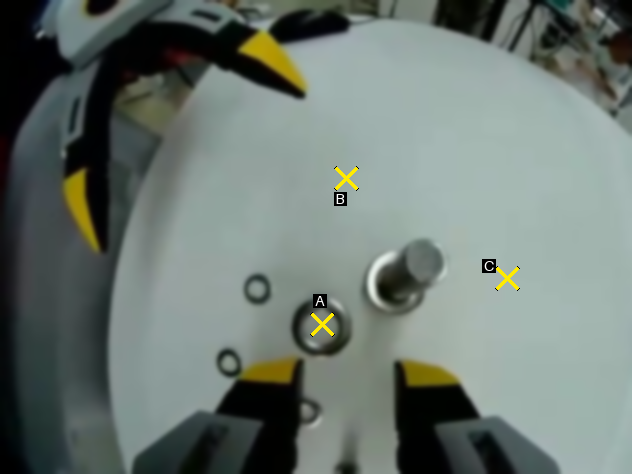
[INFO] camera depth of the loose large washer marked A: 145 mm
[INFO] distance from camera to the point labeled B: 176 mm
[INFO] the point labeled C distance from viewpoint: 139 mm
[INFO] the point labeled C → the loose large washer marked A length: 135 mm
